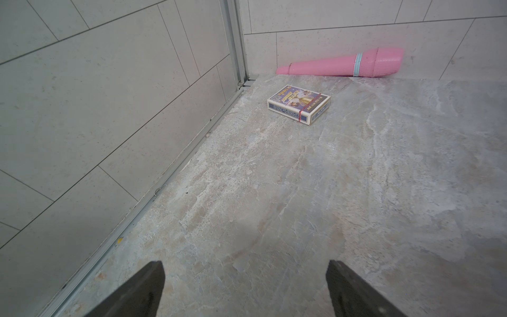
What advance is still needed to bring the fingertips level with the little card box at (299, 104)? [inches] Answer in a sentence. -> In the pointing direction, the distance still to close between the jaws and the little card box at (299, 104) is 9 in.
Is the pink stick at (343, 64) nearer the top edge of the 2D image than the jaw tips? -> Yes.
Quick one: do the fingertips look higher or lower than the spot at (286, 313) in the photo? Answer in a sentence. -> The fingertips are higher in the photo.
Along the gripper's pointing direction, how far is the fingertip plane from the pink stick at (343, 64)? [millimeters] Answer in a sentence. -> Depth-wise, along the approach, the pink stick at (343, 64) lies in front of the fingers by 321 mm.
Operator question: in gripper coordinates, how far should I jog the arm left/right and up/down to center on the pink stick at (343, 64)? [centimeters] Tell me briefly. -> Go 19 cm to the right and 10 cm up.
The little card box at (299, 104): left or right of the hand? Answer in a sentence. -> In the photo, the little card box at (299, 104) is found to the right of the gripper.
